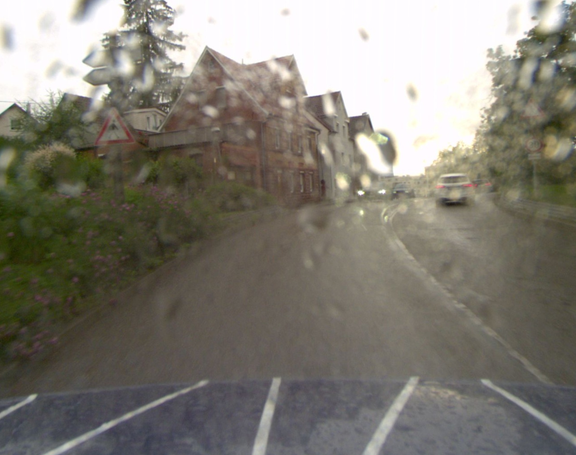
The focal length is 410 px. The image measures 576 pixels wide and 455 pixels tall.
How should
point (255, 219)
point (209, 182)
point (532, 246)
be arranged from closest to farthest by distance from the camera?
point (532, 246) < point (255, 219) < point (209, 182)

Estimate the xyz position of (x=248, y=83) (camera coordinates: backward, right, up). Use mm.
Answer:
(-26832, -2706, 9881)

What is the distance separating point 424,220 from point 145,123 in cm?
2434

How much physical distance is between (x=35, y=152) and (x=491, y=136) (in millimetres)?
29306

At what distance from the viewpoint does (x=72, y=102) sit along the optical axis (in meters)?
25.3

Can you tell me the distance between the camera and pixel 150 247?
23.0ft

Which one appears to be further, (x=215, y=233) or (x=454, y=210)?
(x=454, y=210)

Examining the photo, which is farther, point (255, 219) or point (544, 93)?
point (544, 93)

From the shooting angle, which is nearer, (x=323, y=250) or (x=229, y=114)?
(x=323, y=250)

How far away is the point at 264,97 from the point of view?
27336 millimetres

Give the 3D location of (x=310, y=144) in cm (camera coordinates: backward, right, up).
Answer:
(-3192, 174, 666)

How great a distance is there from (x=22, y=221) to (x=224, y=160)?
15786 mm

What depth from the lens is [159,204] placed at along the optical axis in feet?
23.5

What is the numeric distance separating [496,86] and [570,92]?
2867 millimetres

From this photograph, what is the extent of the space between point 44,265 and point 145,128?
93.6 ft

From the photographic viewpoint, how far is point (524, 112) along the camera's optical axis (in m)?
17.4

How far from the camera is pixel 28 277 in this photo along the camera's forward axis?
5098 millimetres

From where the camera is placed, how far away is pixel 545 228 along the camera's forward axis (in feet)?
36.6

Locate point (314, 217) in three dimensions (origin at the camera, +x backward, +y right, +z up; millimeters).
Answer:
(-17270, 1113, 485)

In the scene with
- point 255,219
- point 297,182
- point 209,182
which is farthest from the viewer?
point 297,182

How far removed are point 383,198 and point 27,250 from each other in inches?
988

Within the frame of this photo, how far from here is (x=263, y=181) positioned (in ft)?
83.0

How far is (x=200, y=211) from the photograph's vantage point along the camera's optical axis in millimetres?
9848
